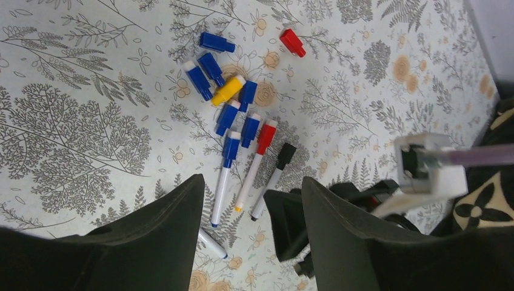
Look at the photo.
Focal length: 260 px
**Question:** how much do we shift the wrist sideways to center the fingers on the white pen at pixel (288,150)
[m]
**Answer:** Right 0.038 m.

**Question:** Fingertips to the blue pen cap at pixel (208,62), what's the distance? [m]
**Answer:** 0.149 m.

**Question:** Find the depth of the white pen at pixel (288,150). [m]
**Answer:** 0.320 m.

